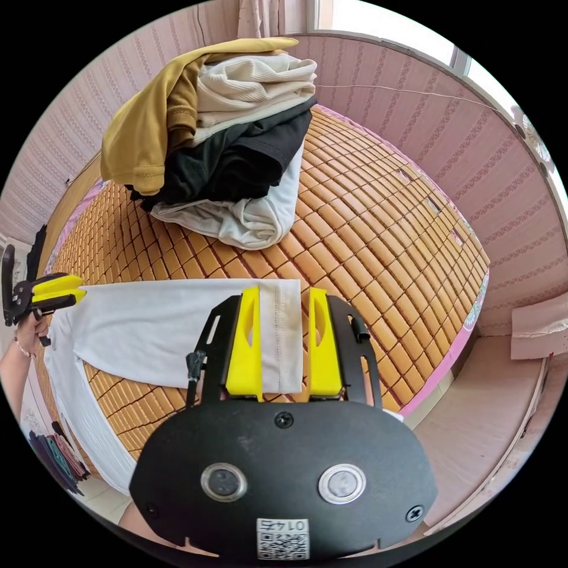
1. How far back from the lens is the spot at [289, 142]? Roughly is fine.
0.16 meters
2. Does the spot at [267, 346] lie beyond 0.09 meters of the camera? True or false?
true
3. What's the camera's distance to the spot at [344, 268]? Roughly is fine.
0.21 meters
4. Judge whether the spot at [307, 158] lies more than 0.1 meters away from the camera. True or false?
true
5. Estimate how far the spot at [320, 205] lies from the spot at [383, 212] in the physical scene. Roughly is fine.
0.11 meters
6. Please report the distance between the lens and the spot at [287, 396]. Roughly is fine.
0.17 meters
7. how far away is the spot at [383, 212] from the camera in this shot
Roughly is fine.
0.23 meters
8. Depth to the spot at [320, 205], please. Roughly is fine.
0.23 meters
